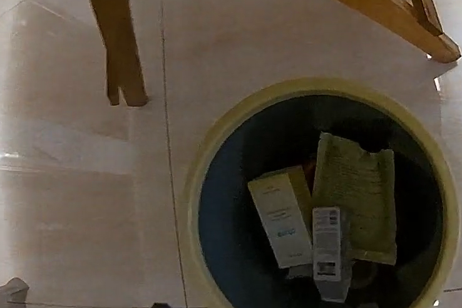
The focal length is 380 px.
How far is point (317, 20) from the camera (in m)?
0.532
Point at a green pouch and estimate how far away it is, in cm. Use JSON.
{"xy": [357, 194], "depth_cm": 42.6}
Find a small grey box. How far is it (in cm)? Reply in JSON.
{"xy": [328, 250], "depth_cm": 42.1}
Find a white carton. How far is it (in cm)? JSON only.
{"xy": [282, 213], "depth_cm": 43.6}
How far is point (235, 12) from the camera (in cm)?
57.1
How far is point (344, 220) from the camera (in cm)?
42.8
